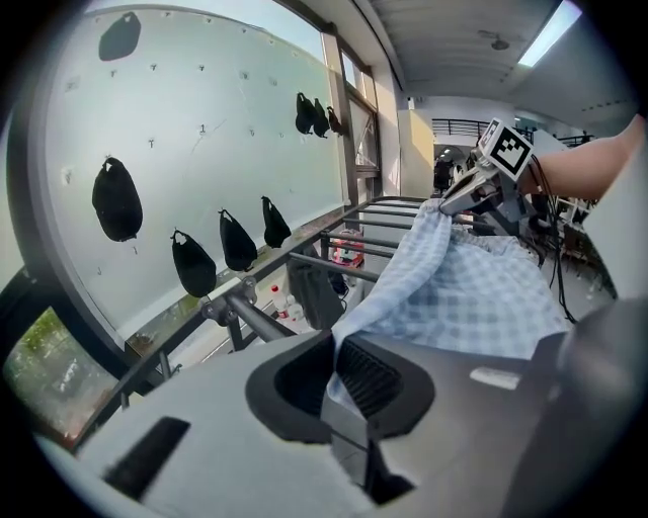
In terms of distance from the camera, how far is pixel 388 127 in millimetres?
1534

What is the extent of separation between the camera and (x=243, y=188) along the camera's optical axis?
22.71 inches

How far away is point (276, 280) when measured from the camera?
28.24 inches

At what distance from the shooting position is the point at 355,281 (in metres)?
0.967

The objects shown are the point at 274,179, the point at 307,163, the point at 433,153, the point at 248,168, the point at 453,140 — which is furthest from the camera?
the point at 453,140

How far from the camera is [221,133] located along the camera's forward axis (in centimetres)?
42.7

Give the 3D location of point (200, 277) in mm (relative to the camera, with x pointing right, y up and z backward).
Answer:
(-472, -84, -467)

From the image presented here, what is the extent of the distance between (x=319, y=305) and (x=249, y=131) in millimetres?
856

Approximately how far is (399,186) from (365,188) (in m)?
0.477

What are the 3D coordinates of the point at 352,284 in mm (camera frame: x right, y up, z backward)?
(155, -191, -959)

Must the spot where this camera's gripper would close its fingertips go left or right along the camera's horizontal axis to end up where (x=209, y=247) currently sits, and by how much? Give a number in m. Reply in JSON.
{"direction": "left", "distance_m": 0.467}

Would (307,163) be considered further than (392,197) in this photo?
Yes

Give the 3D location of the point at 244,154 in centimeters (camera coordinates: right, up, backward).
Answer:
(-36.0, 43.2, -53.7)

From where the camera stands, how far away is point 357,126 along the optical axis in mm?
1364

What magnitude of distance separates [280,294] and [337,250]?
519 millimetres

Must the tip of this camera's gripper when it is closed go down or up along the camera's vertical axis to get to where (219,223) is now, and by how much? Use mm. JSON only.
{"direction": "up", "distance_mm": 179}

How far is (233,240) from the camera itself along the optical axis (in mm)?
566

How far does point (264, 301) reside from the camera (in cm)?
76.7

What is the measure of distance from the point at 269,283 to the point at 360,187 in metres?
1.743

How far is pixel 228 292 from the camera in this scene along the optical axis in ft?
0.672

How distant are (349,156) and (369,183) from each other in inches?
38.54

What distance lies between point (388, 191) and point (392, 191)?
0.056 m

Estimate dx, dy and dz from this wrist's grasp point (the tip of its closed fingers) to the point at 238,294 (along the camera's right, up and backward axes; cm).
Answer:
(-14.8, -0.9, -10.3)

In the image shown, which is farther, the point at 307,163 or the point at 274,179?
the point at 307,163

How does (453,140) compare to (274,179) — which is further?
(453,140)

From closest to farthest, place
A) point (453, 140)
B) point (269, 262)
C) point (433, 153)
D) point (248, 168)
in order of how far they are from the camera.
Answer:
point (269, 262) → point (248, 168) → point (433, 153) → point (453, 140)

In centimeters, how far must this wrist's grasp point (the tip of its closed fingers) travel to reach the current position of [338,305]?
71.5
